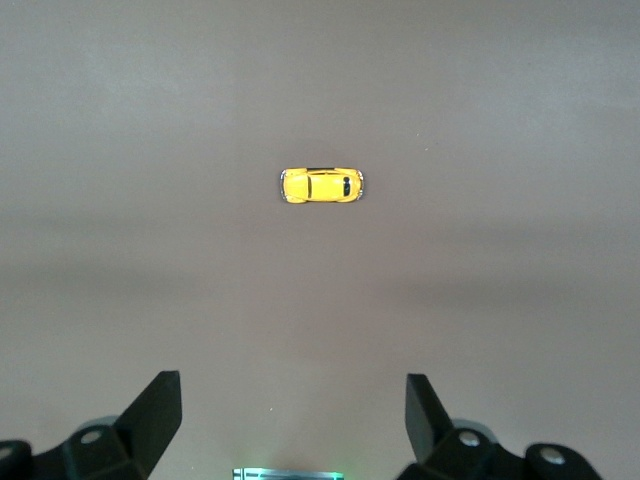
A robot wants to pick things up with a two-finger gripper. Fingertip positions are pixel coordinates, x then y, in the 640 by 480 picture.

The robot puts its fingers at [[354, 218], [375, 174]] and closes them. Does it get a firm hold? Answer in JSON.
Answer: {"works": false, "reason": "misses"}

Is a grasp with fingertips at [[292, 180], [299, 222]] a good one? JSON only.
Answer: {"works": false, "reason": "finger_hits_object"}

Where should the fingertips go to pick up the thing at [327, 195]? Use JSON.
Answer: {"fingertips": [[321, 162], [322, 206]]}

